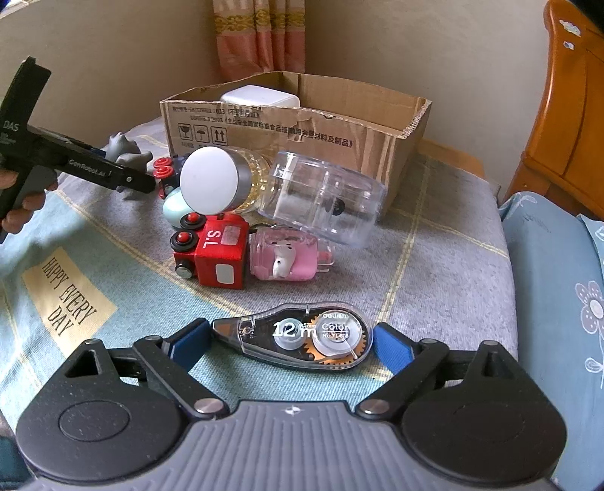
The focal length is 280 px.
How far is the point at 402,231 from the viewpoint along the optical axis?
0.728 ft

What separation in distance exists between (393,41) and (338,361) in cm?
93.0

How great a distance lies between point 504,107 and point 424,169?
2.098 feet

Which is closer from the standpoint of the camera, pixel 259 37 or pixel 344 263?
pixel 344 263

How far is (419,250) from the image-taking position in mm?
206

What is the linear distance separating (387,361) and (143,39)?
77.5cm

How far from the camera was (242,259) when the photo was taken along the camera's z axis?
16.4 cm

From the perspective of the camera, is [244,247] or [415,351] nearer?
[415,351]

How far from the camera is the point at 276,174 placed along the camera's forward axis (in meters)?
0.166

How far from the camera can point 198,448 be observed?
42 mm

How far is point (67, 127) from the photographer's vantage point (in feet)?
1.362

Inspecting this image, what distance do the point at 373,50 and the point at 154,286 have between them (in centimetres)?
92.7

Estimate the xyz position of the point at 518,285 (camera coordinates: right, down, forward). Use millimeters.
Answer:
(384, 44, 361)

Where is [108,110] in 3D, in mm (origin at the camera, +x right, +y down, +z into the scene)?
(-431, -350, 486)

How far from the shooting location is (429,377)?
0.227ft

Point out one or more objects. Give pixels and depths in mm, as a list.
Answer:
- correction tape (298, 335): 132 mm

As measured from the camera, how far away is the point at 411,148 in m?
0.242

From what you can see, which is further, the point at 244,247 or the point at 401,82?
the point at 401,82
